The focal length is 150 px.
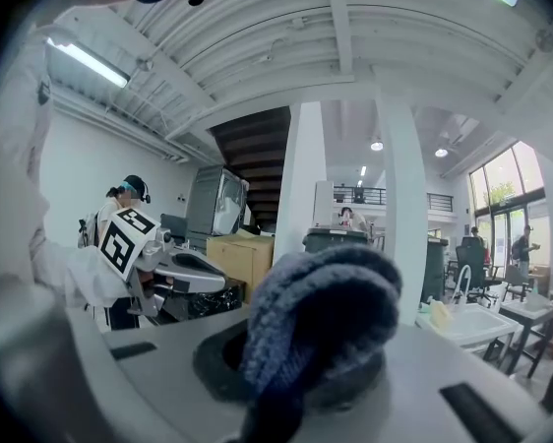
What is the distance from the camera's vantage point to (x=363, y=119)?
3620mm

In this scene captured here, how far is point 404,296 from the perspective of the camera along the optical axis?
23.56 inches

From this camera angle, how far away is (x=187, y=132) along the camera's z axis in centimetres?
199.1

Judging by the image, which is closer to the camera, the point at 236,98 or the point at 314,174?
the point at 236,98

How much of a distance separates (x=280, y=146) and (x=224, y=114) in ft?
2.802

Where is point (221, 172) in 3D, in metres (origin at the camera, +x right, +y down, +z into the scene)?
(-0.636, -0.565, 1.656)

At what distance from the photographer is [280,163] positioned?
7.225ft

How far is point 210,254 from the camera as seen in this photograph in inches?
46.61

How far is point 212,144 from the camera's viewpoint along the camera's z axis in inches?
90.30

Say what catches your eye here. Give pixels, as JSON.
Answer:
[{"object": "cloth", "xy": [316, 308]}]

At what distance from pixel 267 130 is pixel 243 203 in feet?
3.507

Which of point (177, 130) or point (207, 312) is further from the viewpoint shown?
point (177, 130)

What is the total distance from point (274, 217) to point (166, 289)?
296.2cm

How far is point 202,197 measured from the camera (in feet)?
5.654

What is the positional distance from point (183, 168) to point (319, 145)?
2.910 metres

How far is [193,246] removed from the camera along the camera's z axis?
1.672 m

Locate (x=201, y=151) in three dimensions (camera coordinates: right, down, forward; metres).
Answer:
(-1.452, -1.345, 2.594)

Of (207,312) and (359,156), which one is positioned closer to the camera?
(207,312)
